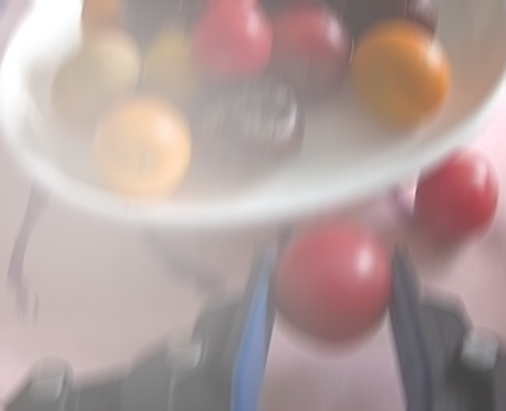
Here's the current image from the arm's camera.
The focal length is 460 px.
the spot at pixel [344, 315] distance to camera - 10 cm
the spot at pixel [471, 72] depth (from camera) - 17 cm
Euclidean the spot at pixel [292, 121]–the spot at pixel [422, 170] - 5 cm
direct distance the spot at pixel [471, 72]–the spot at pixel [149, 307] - 16 cm
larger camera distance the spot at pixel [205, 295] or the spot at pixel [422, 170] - the spot at pixel [205, 295]
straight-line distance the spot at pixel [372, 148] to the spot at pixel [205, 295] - 8 cm
